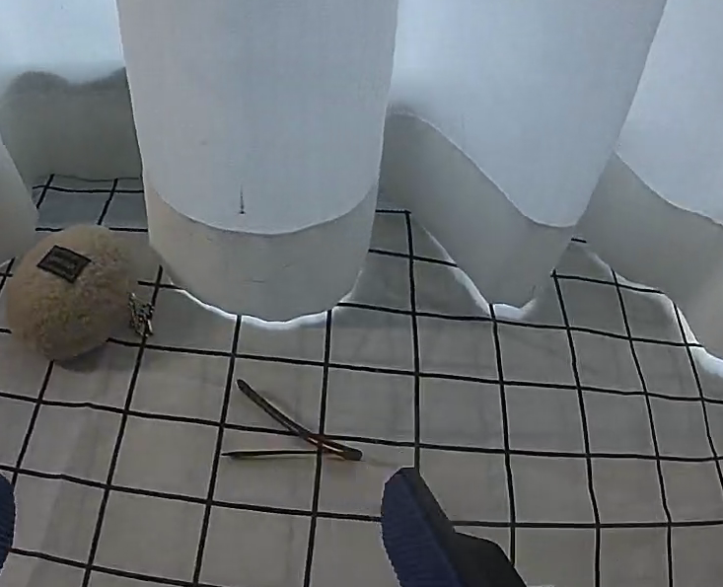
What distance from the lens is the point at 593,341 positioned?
344 mm

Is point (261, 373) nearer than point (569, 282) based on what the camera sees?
Yes

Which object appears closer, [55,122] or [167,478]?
[167,478]

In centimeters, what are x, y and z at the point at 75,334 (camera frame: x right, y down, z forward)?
(-13.6, 1.9, 26.8)

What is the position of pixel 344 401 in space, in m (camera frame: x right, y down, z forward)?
(-0.008, 0.053, 0.297)

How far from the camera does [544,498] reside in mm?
280

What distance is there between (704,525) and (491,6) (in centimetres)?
28.1

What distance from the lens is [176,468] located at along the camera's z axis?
0.857 ft

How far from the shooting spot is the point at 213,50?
0.20 meters

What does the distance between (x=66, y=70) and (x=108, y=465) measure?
225 mm

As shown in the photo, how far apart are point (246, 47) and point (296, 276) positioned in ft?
0.41

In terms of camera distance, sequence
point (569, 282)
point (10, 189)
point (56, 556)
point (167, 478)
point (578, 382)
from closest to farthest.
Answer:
point (56, 556) → point (167, 478) → point (10, 189) → point (578, 382) → point (569, 282)

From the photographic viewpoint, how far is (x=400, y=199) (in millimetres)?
379

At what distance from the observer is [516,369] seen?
325 millimetres

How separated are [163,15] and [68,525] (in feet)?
0.71

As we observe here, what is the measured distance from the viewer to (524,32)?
0.800ft

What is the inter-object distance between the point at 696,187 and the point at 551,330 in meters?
0.12

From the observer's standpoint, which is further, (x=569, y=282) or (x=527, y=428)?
(x=569, y=282)

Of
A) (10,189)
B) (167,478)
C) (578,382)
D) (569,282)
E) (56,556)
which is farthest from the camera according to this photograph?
(569,282)

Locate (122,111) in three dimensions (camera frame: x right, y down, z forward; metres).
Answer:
(-0.138, -0.112, 0.334)

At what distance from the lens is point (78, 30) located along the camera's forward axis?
0.28 meters

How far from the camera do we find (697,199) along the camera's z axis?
30.9 cm

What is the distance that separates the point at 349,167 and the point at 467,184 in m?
0.09
